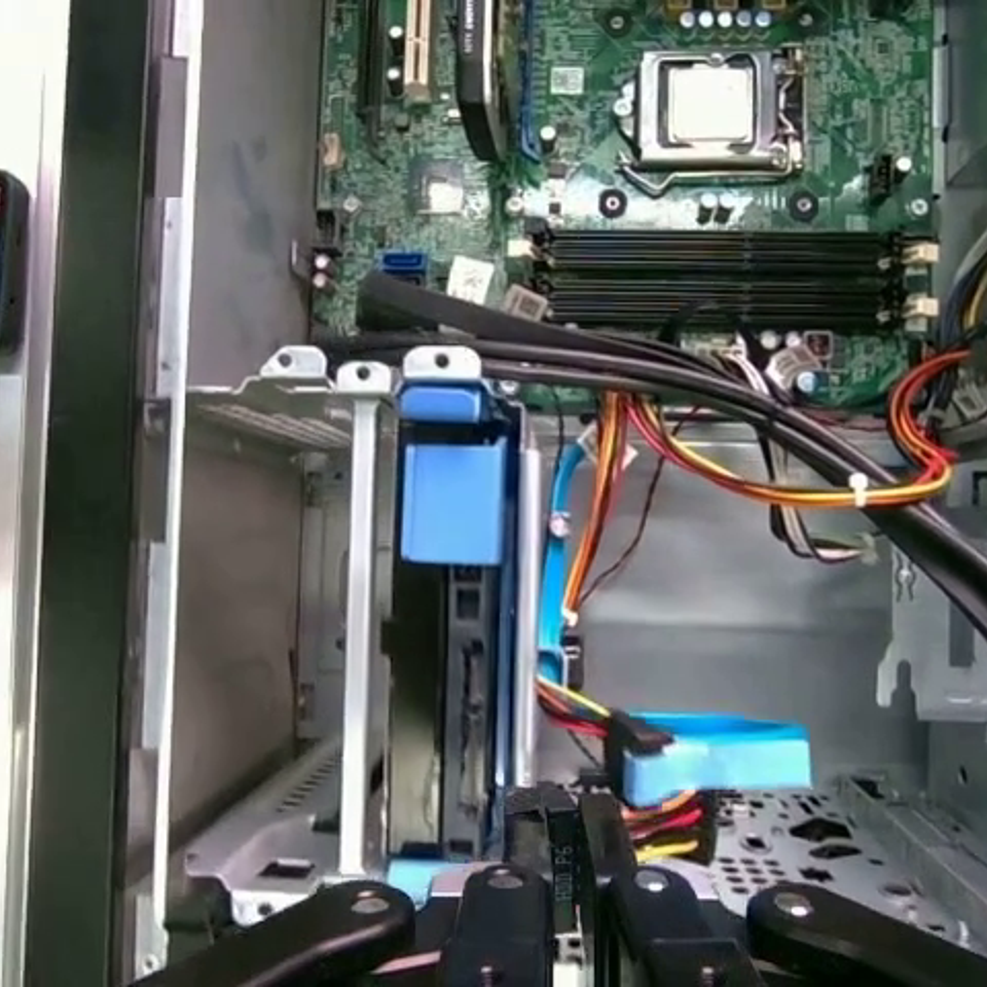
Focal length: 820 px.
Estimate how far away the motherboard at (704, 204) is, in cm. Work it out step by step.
Physical span ≈ 24.2 cm
Edges: (319, 204), (934, 204)
Span in the image = 934 - 319 = 615 px
Distance from the camera = focal length × physical span / span in the image = 820 × 24.2 / 615 = 32.3 cm
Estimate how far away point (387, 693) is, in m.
0.185
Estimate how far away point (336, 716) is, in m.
0.334
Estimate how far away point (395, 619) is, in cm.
18.5
